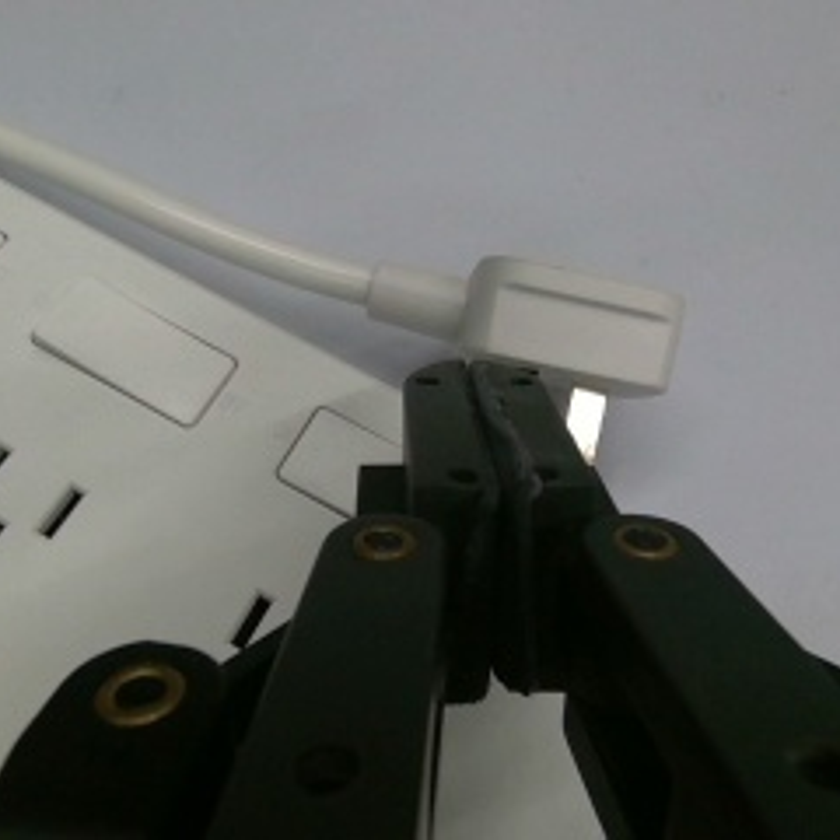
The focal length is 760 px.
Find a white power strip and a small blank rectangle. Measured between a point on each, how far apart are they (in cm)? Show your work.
White power strip: at (15, 456), depth ≈ 11.1 cm
Small blank rectangle: at (99, 330), depth ≈ 12.0 cm
Offset across the image ≈ 2.1 cm
Depth offset = 12.0 - 11.1 = 0.9 cm
Total distance = √(offset across the image² + depth offset²) = √(2.1² + 0.9²) = 2.3 cm
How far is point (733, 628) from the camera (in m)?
0.06
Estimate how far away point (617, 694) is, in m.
0.07
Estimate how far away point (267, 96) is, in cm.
17.7
